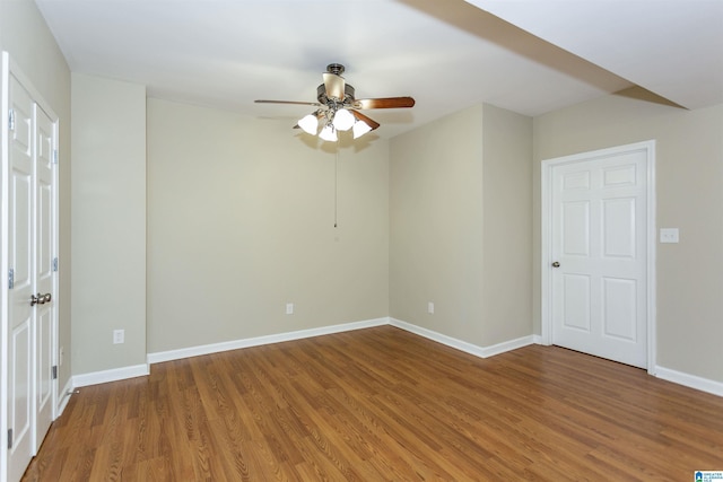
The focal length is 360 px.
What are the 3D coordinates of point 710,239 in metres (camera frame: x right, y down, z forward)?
(2.87, -0.01, 2.94)

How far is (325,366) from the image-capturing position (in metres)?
3.59

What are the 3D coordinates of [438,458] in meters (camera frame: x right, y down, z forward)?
(0.46, 1.28, 2.10)

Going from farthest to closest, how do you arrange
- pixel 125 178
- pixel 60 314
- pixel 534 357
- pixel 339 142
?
pixel 339 142 > pixel 534 357 > pixel 125 178 > pixel 60 314

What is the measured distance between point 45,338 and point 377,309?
3.68m

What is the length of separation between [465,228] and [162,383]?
11.1 feet

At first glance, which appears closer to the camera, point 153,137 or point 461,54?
point 461,54

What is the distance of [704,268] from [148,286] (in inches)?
200

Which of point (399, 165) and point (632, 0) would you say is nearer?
point (632, 0)

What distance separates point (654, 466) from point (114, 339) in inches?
160

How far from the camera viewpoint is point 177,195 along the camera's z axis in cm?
379

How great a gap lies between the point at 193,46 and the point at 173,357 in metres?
2.98

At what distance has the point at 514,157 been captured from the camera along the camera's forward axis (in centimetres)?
410

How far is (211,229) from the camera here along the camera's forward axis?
13.0ft

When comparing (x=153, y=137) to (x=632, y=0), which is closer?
(x=632, y=0)

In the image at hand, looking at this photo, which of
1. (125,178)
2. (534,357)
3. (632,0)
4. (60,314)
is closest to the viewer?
(632,0)

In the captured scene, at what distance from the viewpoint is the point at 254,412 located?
2.66 metres

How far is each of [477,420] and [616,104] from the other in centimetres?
326

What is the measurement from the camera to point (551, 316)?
13.6 ft

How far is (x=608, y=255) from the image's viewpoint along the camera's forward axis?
145 inches

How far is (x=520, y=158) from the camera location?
4152 mm

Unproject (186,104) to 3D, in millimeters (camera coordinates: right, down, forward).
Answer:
(-1866, -1462, 3814)

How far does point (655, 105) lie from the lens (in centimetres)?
322
